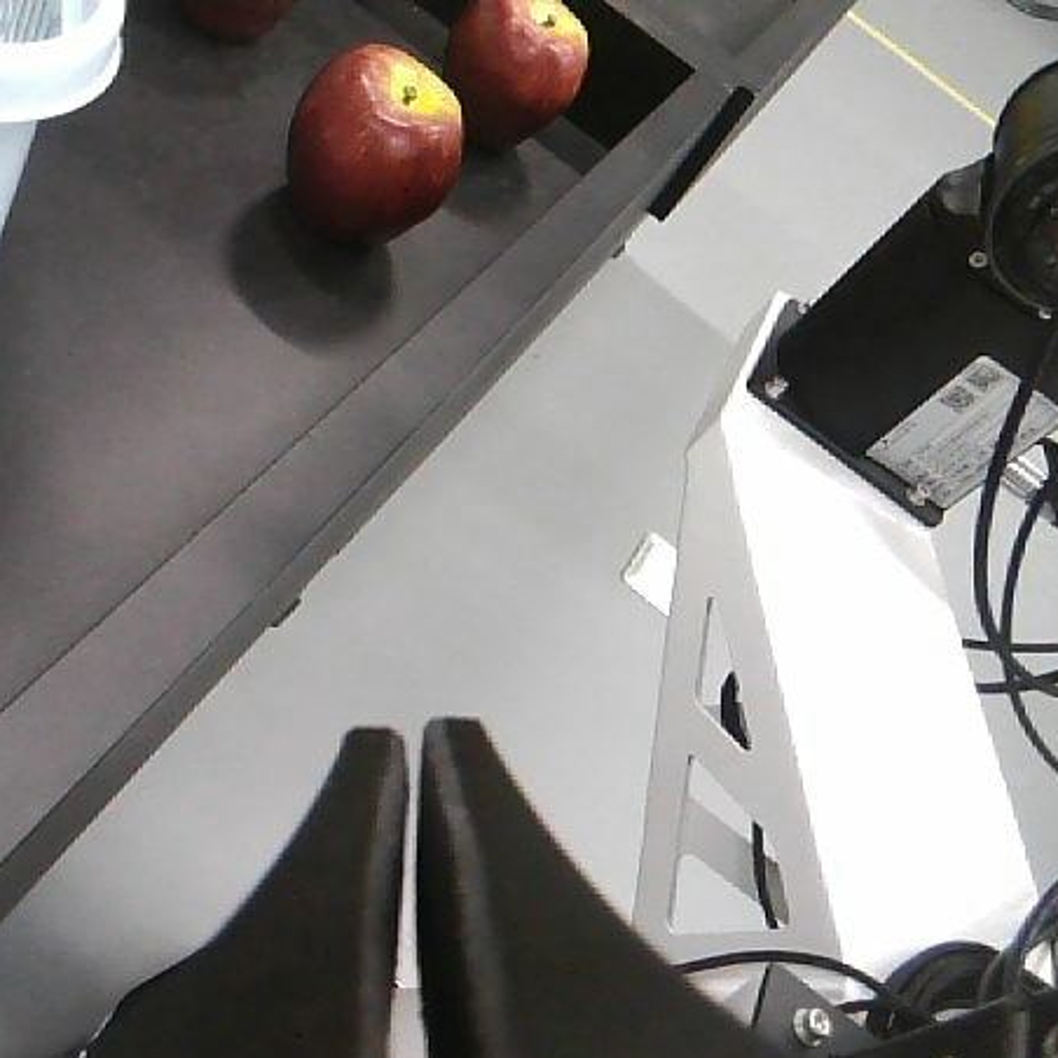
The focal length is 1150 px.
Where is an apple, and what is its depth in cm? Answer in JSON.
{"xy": [378, 122], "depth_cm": 48.9}
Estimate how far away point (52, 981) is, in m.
1.014
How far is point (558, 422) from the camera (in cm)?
173.8
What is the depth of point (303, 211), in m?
0.533
